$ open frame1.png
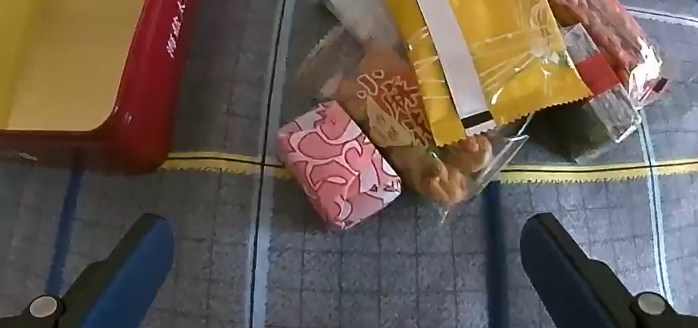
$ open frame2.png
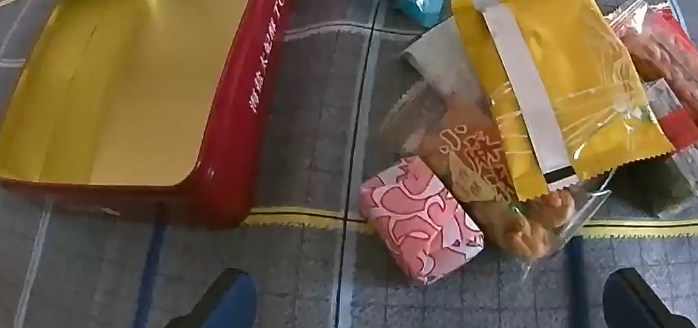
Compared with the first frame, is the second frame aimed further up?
Yes.
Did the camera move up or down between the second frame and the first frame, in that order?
Down.
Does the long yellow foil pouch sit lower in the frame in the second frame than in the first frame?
Yes.
